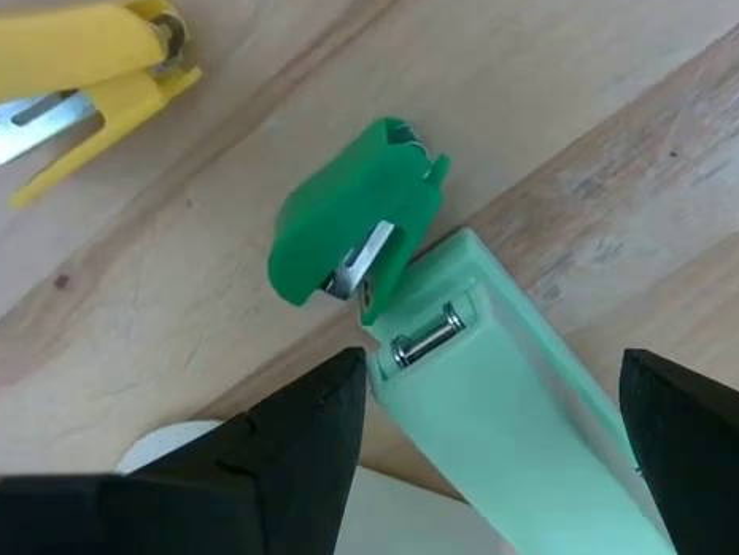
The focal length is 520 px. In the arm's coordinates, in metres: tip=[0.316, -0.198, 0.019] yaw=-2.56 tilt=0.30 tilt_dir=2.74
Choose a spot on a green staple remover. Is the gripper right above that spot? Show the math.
Green staple remover: at (347, 239)
Going straight down, the gripper lands at: (490, 363)
Error right in the image ≈ -0.027 m
Error up in the image ≈ 0.028 m
Image right, in the arm's axes = (cos(yaw), sin(yaw)) = (cos(-2.56), sin(-2.56)) = (-0.836, -0.549)
Image up, in the arm's axes = (-sin(yaw), cos(yaw)) = (0.549, -0.836)
Move = error right × image right + error up × image up = -0.027 × (-0.836, -0.549) + 0.028 × (0.549, -0.836) = (0.038, -0.009) m
Goal = tip + move = (0.316, -0.198) + (0.038, -0.009) = (0.354, -0.207) m
Length of the move = √(0.038² + (-0.009)²) = 0.039 m
Lined up (within 0.02 m)? 0.039 ≥ 0.02, so no
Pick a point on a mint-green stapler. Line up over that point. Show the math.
Mint-green stapler: at (502, 412)
Going straight down, the gripper lands at: (490, 363)
Error right in the image ≈ -0.002 m
Error up in the image ≈ 0.002 m
Image right, in the arm's axes = (cos(yaw), sin(yaw)) = (cos(-2.56), sin(-2.56)) = (-0.836, -0.549)
Image up, in the arm's axes = (-sin(yaw), cos(yaw)) = (0.549, -0.836)
Move = error right × image right + error up × image up = -0.002 × (-0.836, -0.549) + 0.002 × (0.549, -0.836) = (0.003, -0.001) m
Goal = tip + move = (0.316, -0.198) + (0.003, -0.001) = (0.319, -0.199) m
Length of the move = √(0.003² + (-0.001)²) = 0.003 m
Lined up before the move (within 0.02 m)? 0.003 < 0.02, so yes
